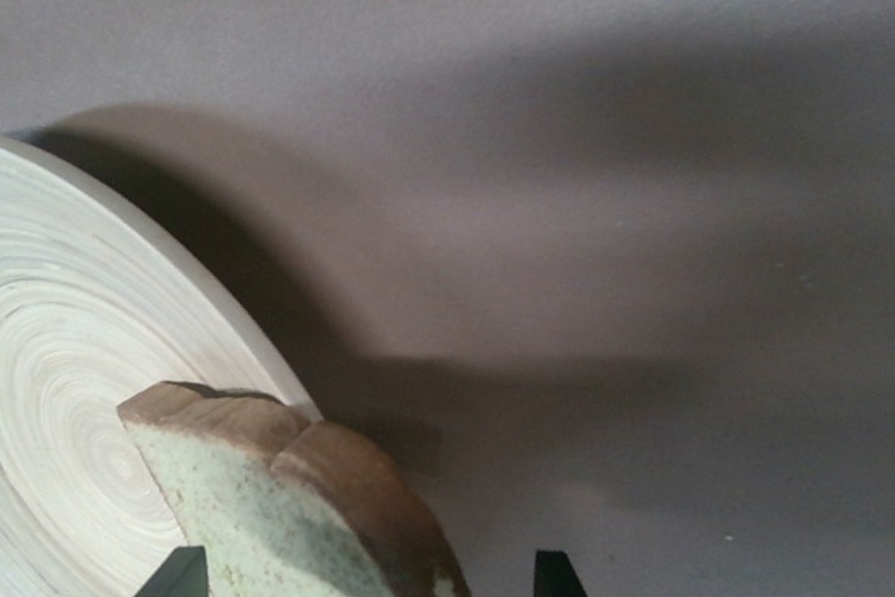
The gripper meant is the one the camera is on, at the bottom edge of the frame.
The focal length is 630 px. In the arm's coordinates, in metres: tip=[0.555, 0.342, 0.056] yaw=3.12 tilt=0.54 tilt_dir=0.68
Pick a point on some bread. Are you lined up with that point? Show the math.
Bread: at (339, 588)
Spot straight below the gripper: (376, 571)
Gap right in the picture ≈ -0.006 m
Gap up in the picture ≈ 0.001 m
Picture right, in the arm's axes = (cos(yaw), sin(yaw)) = (cos(3.12), sin(3.12)) = (-1.000, 0.022)
Picture up, in the arm's axes = (-sin(yaw), cos(yaw)) = (-0.022, -1.000)
Move = gap right * picture right + gap up * picture up = -0.006 * (-1.000, 0.022) + 0.001 * (-0.022, -1.000) = (0.006, -0.001) m
Target = tip + move = (0.555, 0.342) + (0.006, -0.001) = (0.561, 0.341) m
Distance to move = sqrt(0.006^2 + (-0.001)^2) = 0.006 m
Lined up (within 0.02 m)? 0.006 < 0.02, so yes
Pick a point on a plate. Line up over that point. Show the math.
Plate: at (47, 304)
Spot straight below the gripper: (376, 571)
Gap right in the picture ≈ -0.170 m
Gap up in the picture ≈ 0.031 m
Picture right, in the arm's axes = (cos(yaw), sin(yaw)) = (cos(3.12), sin(3.12)) = (-1.000, 0.022)
Picture up, in the arm's axes = (-sin(yaw), cos(yaw)) = (-0.022, -1.000)
Move = gap right * picture right + gap up * picture up = -0.170 * (-1.000, 0.022) + 0.031 * (-0.022, -1.000) = (0.169, -0.035) m
Target = tip + move = (0.555, 0.342) + (0.169, -0.035) = (0.724, 0.307) m
Distance to move = sqrt(0.169^2 + (-0.035)^2) = 0.173 m
Lined up before the move (within 0.02 m)? 0.173 >= 0.02, so no
